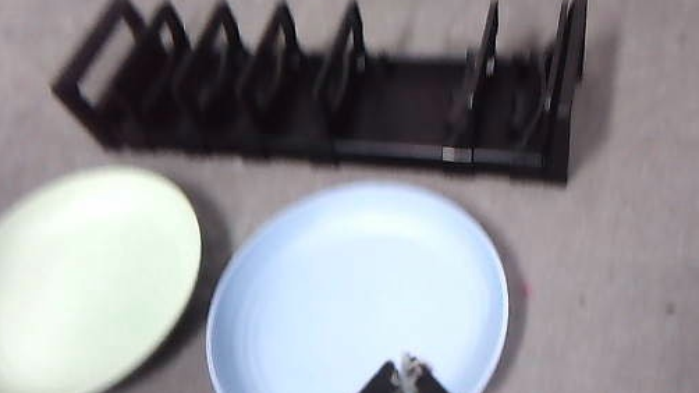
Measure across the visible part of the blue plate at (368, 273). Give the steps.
Actual span ~ 20.2 cm
Edges: (208, 351), (503, 269)
Span in pixels = sqrt((503 - 208)**2 + (351 - 269)**2) = 306 px
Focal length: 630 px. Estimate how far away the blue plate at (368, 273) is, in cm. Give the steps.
Distance = focal length * actual span / span in pixels = 630 * 20.2 / 306 = 41.6 cm
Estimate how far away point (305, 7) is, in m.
0.60
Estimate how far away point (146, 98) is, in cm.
53.0
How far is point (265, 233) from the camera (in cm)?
45.8
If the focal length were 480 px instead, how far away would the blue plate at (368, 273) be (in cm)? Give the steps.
Distance = focal length * actual span / span in pixels = 480 * 20.2 / 306 = 31.7 cm
